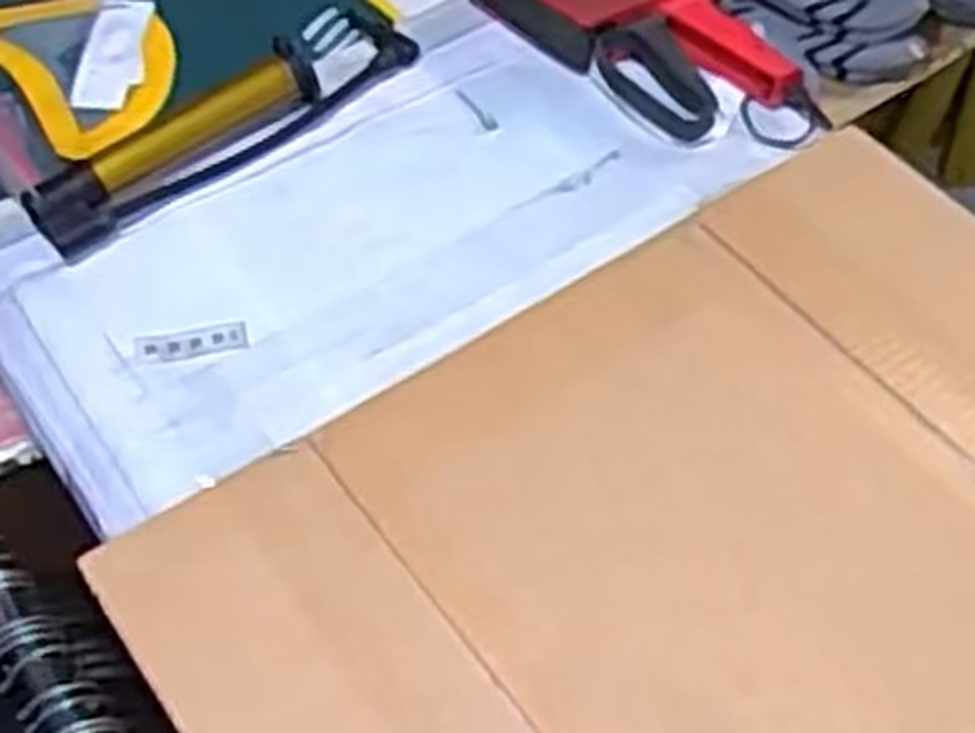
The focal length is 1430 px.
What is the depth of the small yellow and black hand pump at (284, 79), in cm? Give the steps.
Opposite edges: (44, 235), (394, 24)
True size ≈ 24.5 cm
Apparent size = √((394 − 44)² + (235 − 24)²) = 409 px
Distance from the camera = focal length × true size ÷ apparent size = 1430 × 24.5 ÷ 409 = 85.7 cm
